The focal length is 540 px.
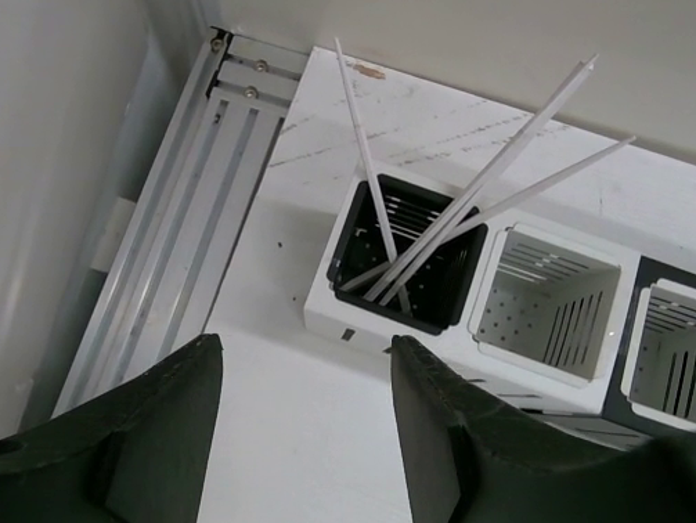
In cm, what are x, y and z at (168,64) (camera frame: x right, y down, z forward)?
(-20.4, -22.3, 61.3)

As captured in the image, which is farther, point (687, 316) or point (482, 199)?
point (687, 316)

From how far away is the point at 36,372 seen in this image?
1.553ft

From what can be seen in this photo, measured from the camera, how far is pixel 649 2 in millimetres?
368

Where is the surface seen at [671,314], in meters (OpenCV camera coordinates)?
(0.221, 0.037, 0.376)

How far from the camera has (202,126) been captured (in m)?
0.51

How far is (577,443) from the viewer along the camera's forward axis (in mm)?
73

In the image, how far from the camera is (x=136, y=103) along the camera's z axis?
22.44 inches

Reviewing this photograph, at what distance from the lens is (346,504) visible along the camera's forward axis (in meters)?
0.42

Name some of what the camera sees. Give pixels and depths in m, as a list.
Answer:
- metal rail (175, 238): 0.485 m

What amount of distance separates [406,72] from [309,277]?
216mm

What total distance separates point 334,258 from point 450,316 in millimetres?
79

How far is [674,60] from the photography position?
0.41 metres

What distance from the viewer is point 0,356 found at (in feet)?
1.47

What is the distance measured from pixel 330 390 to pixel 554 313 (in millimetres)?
186

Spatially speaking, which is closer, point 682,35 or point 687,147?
point 682,35

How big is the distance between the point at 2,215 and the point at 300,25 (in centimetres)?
30.9

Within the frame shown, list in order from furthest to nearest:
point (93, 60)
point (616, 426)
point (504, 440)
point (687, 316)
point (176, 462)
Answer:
point (93, 60), point (687, 316), point (616, 426), point (176, 462), point (504, 440)
